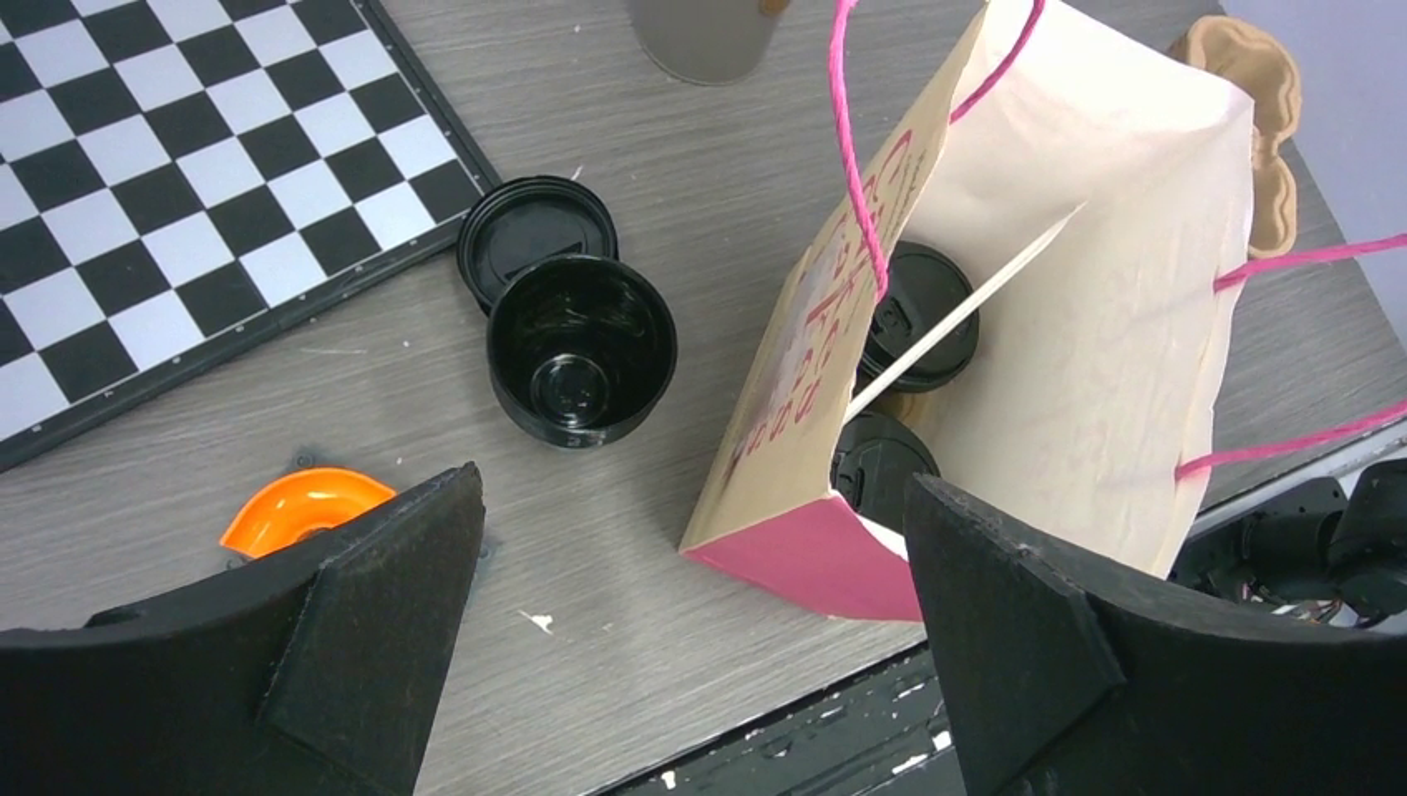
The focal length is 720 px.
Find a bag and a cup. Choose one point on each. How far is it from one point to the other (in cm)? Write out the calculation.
Bag: at (1057, 169), depth ≈ 32.8 cm
Cup: at (583, 344), depth ≈ 41.9 cm
Gap across the image ≈ 24.5 cm
Depth gap = 41.9 - 32.8 = 9.1 cm
Total distance = √(gap across the image² + depth gap²) = √(24.5² + 9.1²) = 26.1 cm
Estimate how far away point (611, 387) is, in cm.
42.5
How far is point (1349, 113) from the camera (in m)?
0.653
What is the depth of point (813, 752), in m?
0.439
